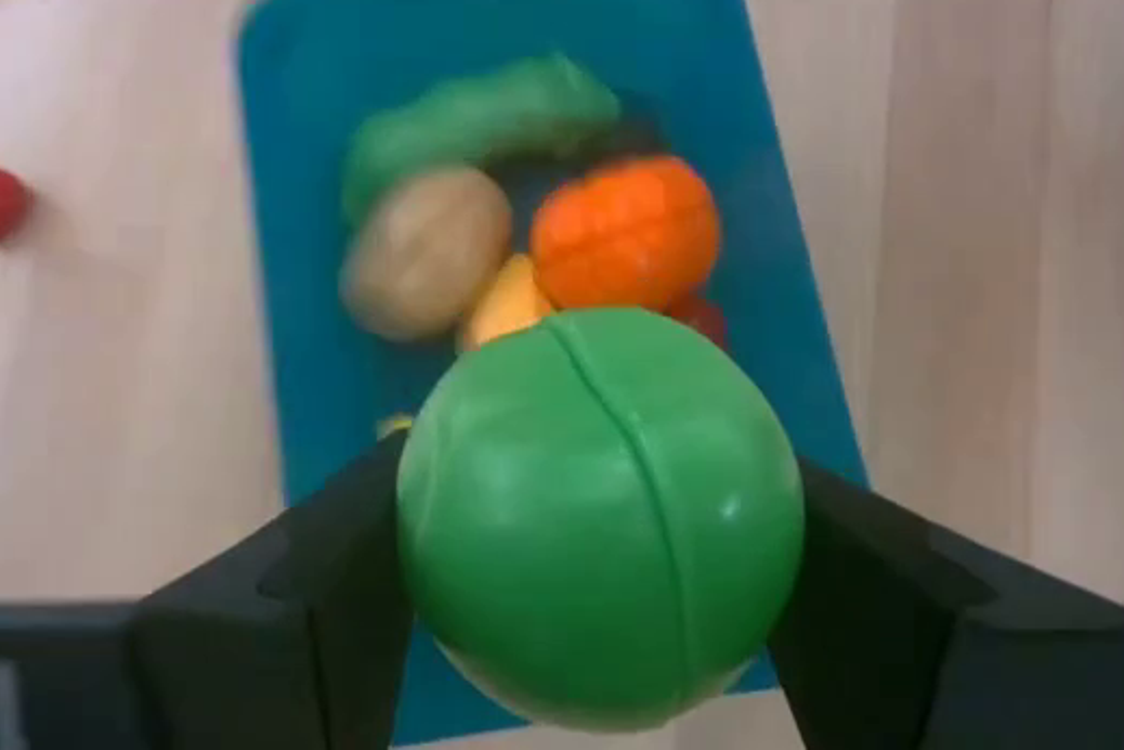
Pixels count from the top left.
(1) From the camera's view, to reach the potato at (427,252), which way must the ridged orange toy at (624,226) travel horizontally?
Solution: left
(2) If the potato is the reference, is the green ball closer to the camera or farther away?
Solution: closer
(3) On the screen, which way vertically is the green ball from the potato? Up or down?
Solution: down
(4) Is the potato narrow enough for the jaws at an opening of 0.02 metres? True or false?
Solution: false
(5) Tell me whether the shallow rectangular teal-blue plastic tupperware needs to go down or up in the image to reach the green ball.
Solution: down
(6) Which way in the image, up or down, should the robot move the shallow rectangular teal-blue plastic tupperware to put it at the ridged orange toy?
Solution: down
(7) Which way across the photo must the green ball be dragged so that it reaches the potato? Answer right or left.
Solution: left
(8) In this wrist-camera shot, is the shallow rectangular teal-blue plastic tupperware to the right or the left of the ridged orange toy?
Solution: left
